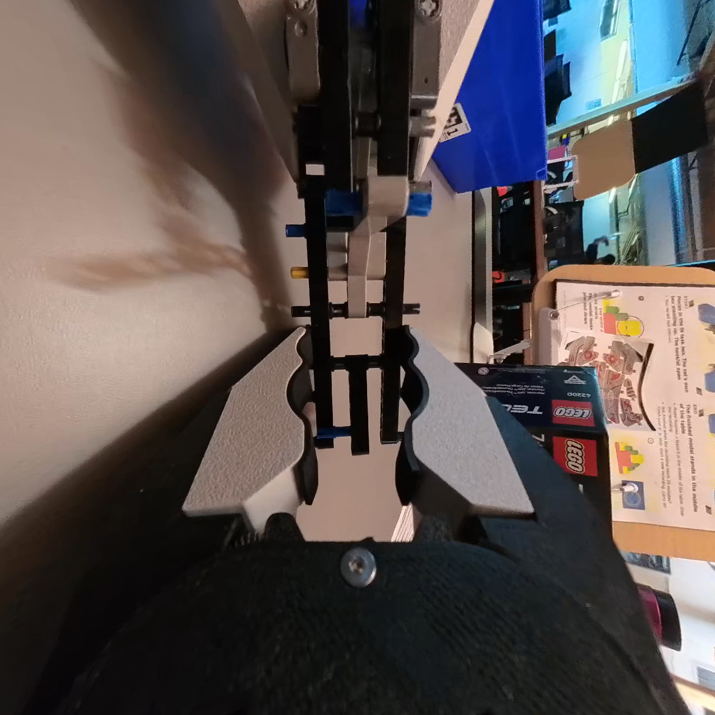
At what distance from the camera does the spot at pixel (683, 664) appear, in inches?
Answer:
172 inches.
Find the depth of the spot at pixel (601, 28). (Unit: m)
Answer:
4.29 meters.
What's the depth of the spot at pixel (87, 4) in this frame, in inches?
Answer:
3 inches.
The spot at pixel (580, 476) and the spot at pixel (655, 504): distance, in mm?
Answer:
191 millimeters.
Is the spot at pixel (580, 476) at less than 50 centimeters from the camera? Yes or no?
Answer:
Yes.
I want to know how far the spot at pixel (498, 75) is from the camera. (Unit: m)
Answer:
0.22 meters.
